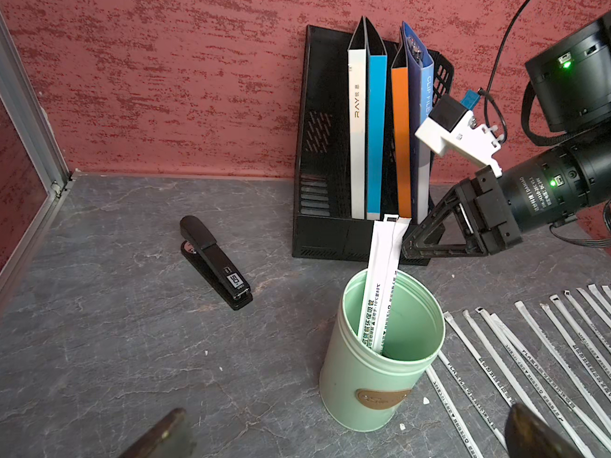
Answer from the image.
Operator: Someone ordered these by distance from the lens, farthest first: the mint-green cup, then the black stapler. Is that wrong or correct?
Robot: Wrong
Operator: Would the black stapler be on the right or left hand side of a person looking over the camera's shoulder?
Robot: Left
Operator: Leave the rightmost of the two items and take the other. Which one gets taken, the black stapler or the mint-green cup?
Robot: The black stapler
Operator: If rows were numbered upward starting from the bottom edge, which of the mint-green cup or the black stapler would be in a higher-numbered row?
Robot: The black stapler
